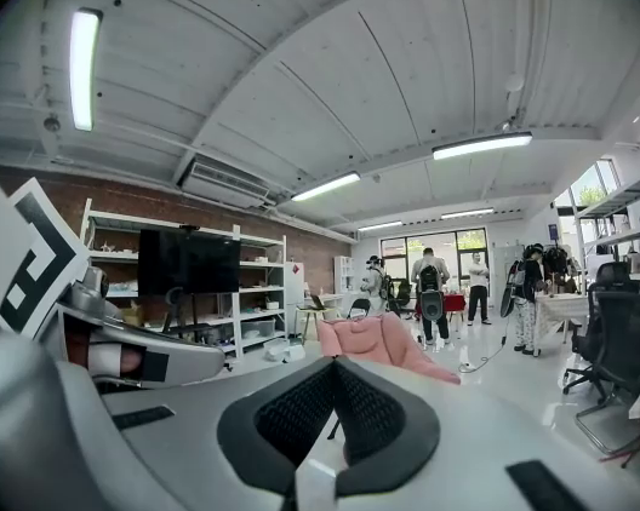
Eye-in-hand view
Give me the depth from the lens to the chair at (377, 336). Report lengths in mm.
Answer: The camera is 1167 millimeters from the chair at (377, 336).
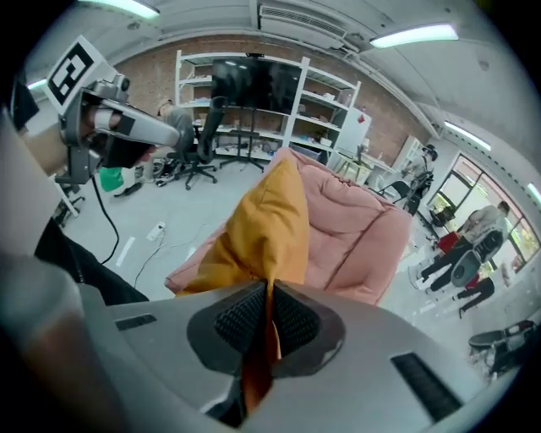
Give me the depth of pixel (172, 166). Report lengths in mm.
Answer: The camera is 1671 millimeters from pixel (172, 166).
